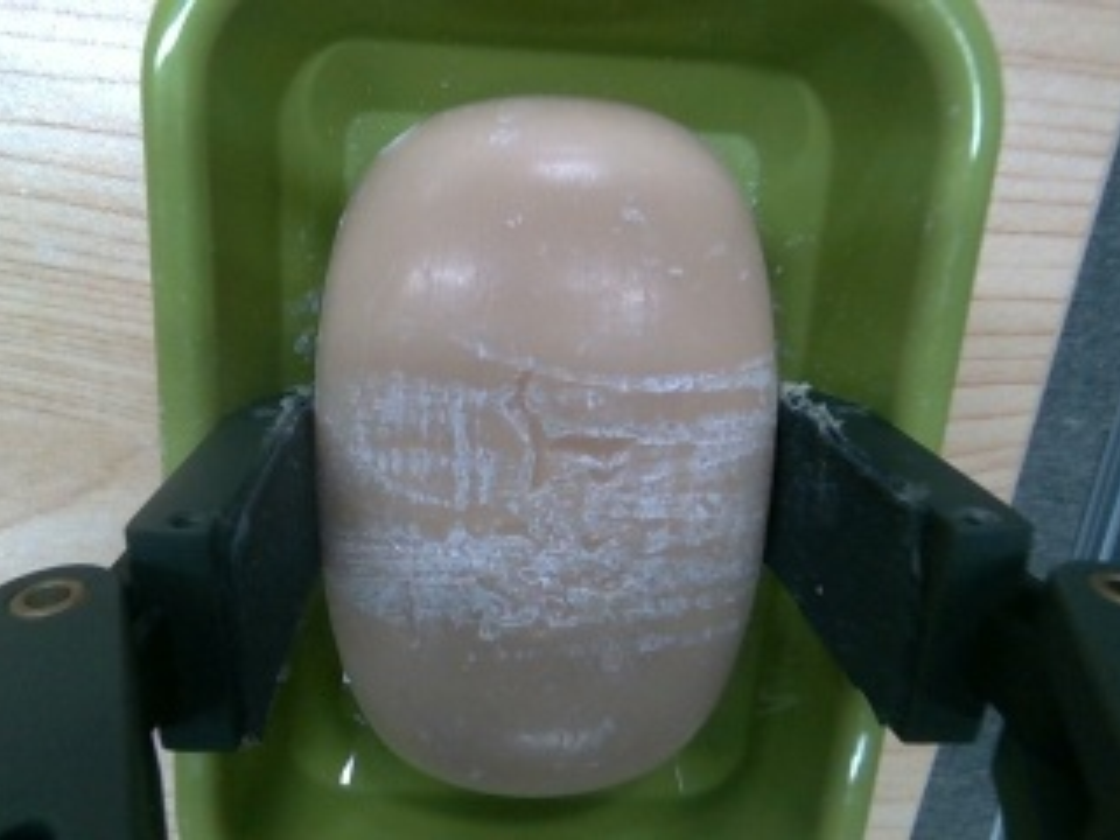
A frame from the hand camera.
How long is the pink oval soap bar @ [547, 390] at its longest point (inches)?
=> 2.9 in
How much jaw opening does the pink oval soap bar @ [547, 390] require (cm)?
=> 4.8 cm
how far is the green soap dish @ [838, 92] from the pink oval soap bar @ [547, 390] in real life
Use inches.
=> 2.5 in
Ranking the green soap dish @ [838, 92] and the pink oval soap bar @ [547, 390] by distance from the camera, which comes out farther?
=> the green soap dish
